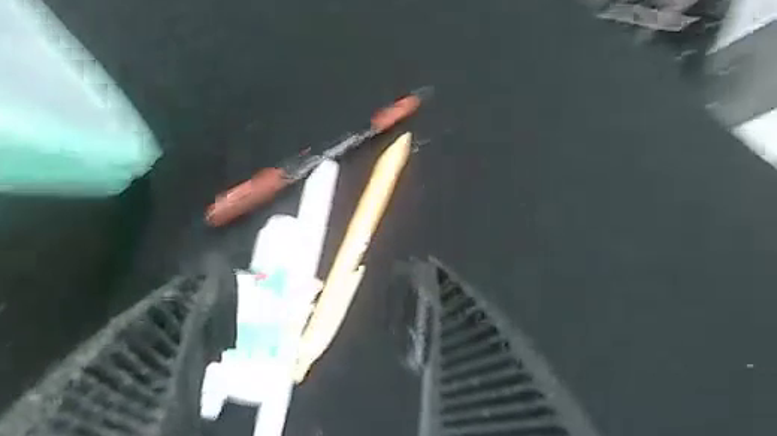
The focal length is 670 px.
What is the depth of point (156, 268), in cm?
32.1
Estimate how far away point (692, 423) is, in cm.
38.0
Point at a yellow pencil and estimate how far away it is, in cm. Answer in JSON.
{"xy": [347, 269], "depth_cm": 34.8}
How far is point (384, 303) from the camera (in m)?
0.348
